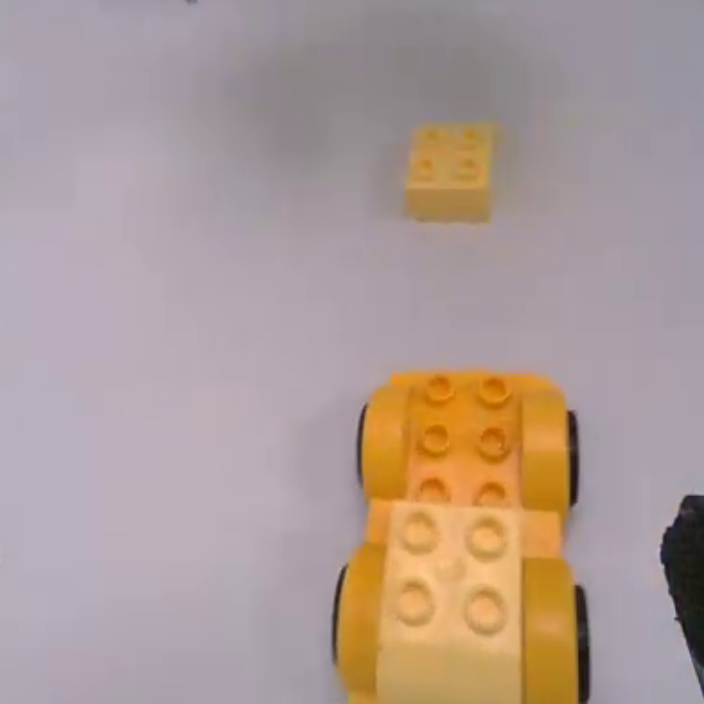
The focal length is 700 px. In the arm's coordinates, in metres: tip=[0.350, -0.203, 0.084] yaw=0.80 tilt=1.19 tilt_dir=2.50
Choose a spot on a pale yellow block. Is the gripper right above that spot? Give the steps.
Pale yellow block: at (449, 633)
Going straight down, the gripper lands at: (432, 665)
Error right in the image ≈ 0.004 m
Error up in the image ≈ 0.006 m
Image right, in the arm's axes = (cos(yaw), sin(yaw)) = (cos(0.80), sin(0.80)) = (0.697, 0.717)
Image up, in the arm's axes = (-sin(yaw), cos(yaw)) = (-0.717, 0.697)
Move = error right × image right + error up × image up = 0.004 × (0.697, 0.717) + 0.006 × (-0.717, 0.697) = (-0.002, 0.007) m
Target = tip + move = (0.350, -0.203) + (-0.002, 0.007) = (0.348, -0.196) m
Length of the move = √((-0.002)² + 0.007²) = 0.007 m
Lined up (within 0.02 m)? 0.007 < 0.02, so yes
